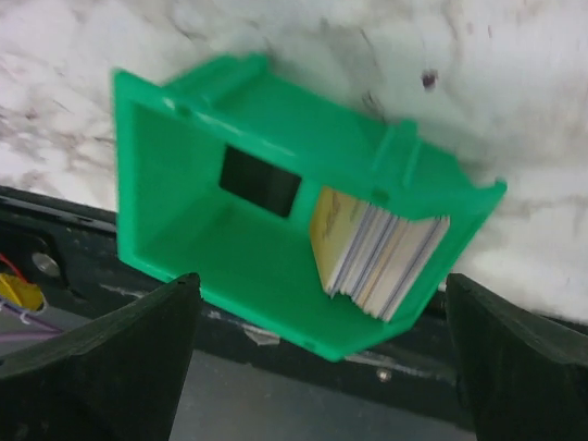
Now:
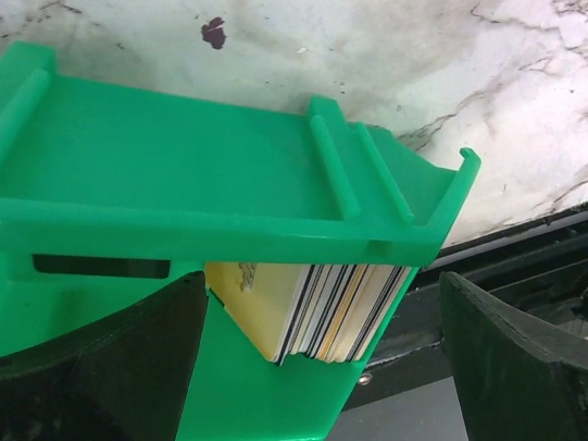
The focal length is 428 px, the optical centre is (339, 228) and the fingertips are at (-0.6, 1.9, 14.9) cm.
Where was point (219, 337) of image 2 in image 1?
[301, 262]
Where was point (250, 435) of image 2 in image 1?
[292, 324]
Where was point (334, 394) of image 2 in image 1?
[357, 334]
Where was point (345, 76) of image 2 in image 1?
[492, 143]
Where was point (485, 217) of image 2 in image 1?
[542, 296]
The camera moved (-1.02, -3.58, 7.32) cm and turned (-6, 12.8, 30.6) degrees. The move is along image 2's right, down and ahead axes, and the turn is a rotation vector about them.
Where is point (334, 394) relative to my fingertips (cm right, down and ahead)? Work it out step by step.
In image 1: (357, 334)
Lens distortion: small
Without the rotation = (357, 334) rotated by (6, -12.8, -30.6) degrees = (305, 291)
Disparity in y = 291 - 394 = -103 px
Pixels from centre = 291 - 228 = 63 px
Depth = (focal length · move down - pixels from centre · move ahead) / disparity = (428 · (-3.58) - 63 · 7.32) / (-103) = (-1532.24 - 461.16) / (-103) = -1993.4 / (-103) = 19.4 cm
Right of the camera = (x - centre x) · depth / focal length = (334 - 339) · 19.4 / 428 = -0.2 cm
Down from the camera = (y - centre y) · depth / focal length = (394 - 228) · 19.4 / 428 = 7.5 cm
From the fingertips = (right, down, depth) - fingertips = (-0.2, 7.5, 19.4) - (-0.6, 1.9, 14.9) = (0.4, 5.6, 4.5) cm
Would closing now pinch that exact spot? no
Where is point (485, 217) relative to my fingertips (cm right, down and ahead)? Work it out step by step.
In image 1: (542, 296)
Lens distortion: small
Without the rotation = (542, 296) rotated by (6, -12.8, -30.6) degrees = (433, 169)
Disparity in x = 433 - 485 = -52 px
Pixels from centre = 433 - 339 = 94 px
Depth = (focal length · move right - pixels from centre · move ahead) / disparity = (428 · (-1.02) - 94 · 7.32) / (-52) = (-436.56 - 688.08) / (-52) = -1124.64 / (-52) = 21.6 cm
Right of the camera = (x - centre x) · depth / focal length = (485 - 339) · 21.6 / 428 = 7.4 cm
Down from the camera = (y - centre y) · depth / focal length = (217 - 228) · 21.6 / 428 = -0.6 cm
From the fingertips = (right, down, depth) - fingertips = (7.4, -0.6, 21.6) - (-0.6, 1.9, 14.9) = (8.0, -2.5, 6.7) cm
Would closing now pinch that exact spot? no
